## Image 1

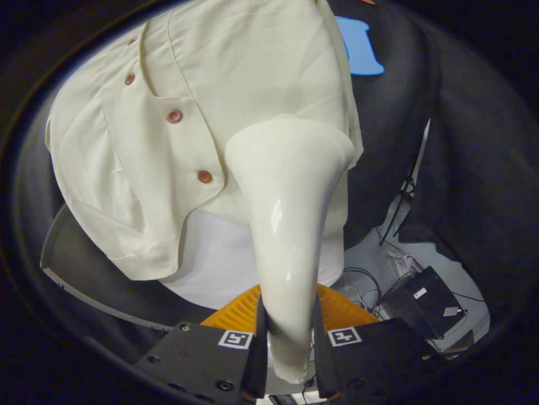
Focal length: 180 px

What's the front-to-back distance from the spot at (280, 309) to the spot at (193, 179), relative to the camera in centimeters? Around 8.7 cm
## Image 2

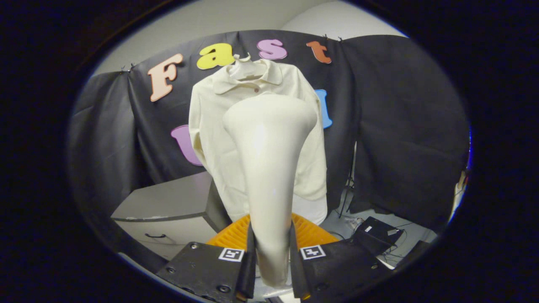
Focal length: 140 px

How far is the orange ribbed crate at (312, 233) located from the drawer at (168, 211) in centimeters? Around 37.9 cm
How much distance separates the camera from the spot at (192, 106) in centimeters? Around 35.1 cm
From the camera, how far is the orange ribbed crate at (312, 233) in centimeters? Around 9.2 cm
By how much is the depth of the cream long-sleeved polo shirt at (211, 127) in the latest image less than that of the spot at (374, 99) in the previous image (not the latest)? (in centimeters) 5.7 cm
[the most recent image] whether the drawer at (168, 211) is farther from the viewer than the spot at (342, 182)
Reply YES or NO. NO
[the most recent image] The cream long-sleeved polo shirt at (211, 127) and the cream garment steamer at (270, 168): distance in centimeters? Around 33.7 cm
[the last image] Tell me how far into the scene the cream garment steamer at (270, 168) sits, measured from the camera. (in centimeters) Around 10.1 cm
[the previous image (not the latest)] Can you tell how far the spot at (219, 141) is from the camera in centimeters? Around 16.1 cm
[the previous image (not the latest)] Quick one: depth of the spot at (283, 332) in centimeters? Around 8.8 cm
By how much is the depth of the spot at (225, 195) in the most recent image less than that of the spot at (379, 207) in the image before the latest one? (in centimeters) 39.0 cm
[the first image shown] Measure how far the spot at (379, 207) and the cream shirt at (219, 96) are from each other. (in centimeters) Around 89.0 cm
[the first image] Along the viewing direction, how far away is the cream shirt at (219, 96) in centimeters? Around 13.6 cm
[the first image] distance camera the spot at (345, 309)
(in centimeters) Around 8.6 cm
